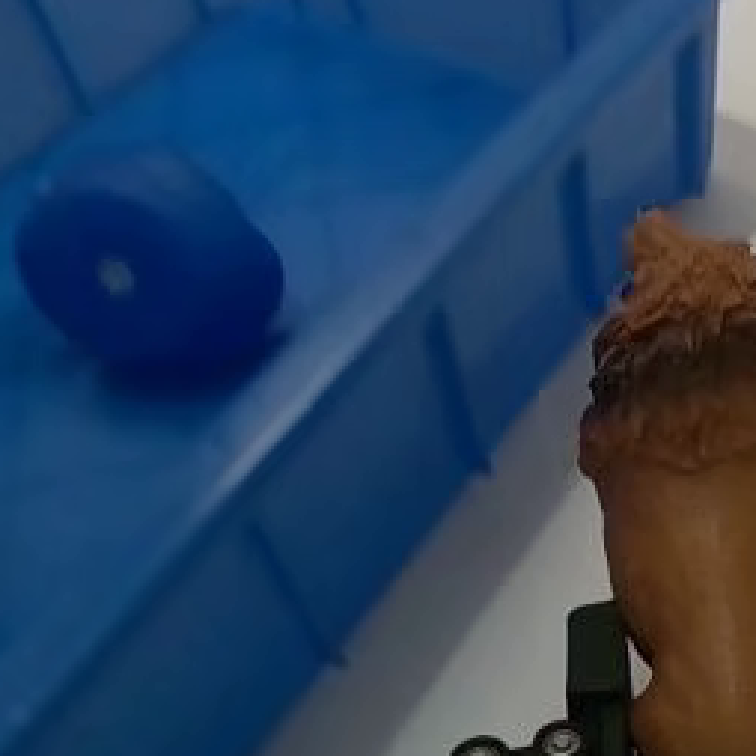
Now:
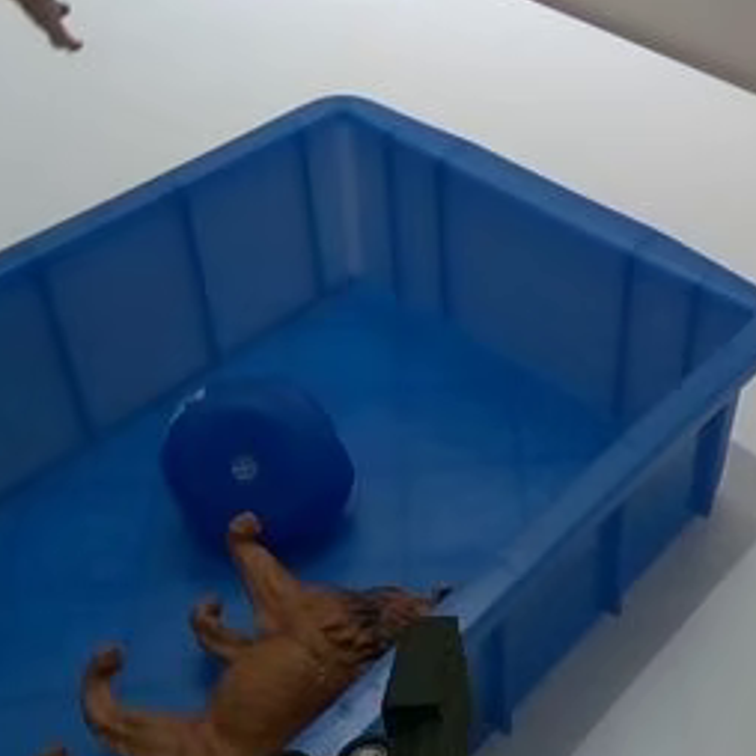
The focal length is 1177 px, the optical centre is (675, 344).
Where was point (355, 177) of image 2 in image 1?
out of view
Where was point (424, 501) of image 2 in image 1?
[357, 230]
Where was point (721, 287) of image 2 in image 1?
out of view
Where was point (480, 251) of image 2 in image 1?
out of view
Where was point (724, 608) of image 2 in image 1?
hidden
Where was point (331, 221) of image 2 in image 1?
out of view
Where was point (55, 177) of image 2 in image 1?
out of view
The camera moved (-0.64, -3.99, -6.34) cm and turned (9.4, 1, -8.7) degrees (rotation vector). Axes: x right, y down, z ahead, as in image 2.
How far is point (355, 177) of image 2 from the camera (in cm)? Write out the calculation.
Match in image 1: out of view, so can't triangulate
Depth ≈ 39.4 cm
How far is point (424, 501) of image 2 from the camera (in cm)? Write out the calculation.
Match in image 1: (357, 230)
Lens distortion: small
With the camera's turn undone = (357, 230) rotated by (-9.4, -1, 8.7) degrees = (343, 374)
Parallax in y = 374 - 501 = -127 px
Pixels from centre = 374 - 344 = 30 px
Depth = (focal length × move down - pixels from centre × move ahead) / parallax = (1177 × (-3.99) - 30 × (-6.34)) / (-127) = (-4696.23 - (-190.2)) / (-127) = -4506.03 / (-127) = 35.5 cm
